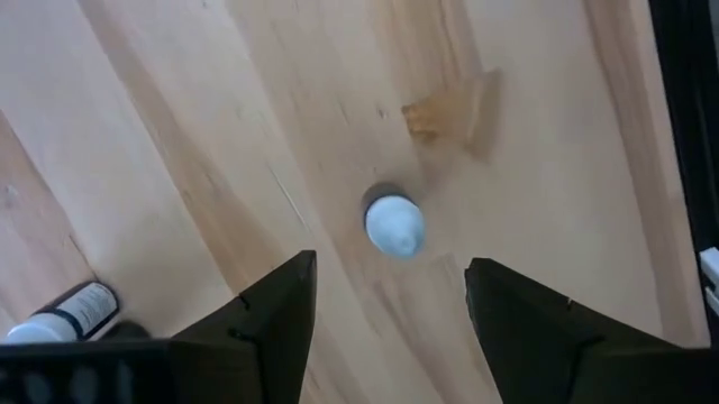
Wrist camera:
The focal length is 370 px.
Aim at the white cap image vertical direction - Up
